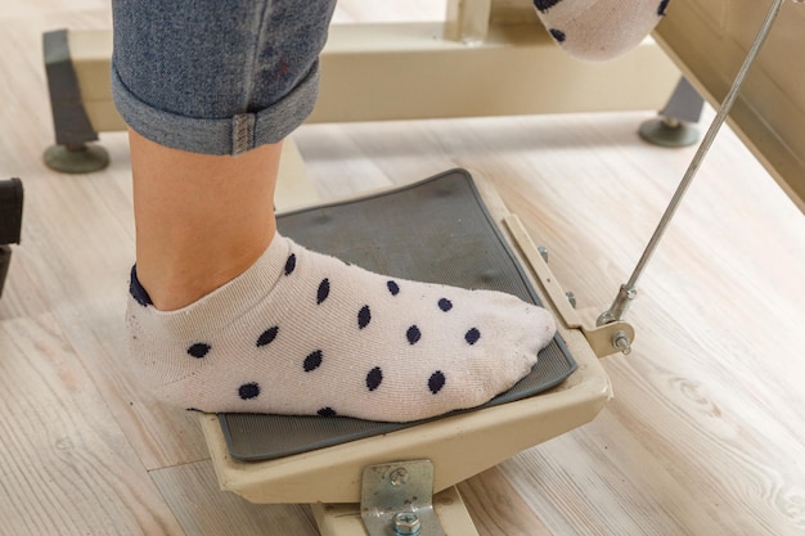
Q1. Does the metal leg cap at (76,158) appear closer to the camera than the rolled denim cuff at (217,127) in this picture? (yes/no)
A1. no

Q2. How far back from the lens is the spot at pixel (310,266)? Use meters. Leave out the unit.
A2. 0.944

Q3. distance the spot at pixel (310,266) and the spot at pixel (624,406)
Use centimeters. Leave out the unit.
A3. 27.5

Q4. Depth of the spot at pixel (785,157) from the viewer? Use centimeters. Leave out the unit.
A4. 102.3

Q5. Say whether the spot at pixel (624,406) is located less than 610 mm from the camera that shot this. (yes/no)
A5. no

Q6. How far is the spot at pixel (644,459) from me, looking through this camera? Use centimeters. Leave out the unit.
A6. 105.9

